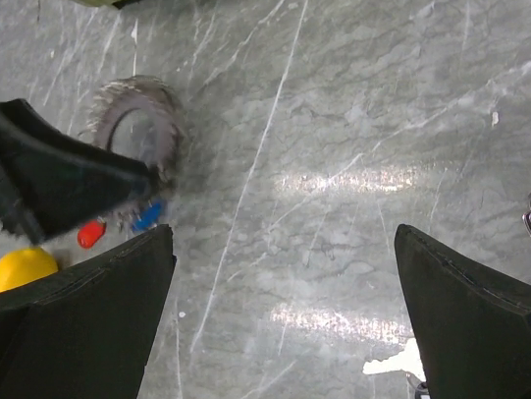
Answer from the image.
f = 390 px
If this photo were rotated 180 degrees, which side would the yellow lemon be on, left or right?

right

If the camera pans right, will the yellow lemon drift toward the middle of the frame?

no

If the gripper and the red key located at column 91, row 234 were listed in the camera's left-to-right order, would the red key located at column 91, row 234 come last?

no

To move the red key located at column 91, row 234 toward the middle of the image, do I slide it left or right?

right

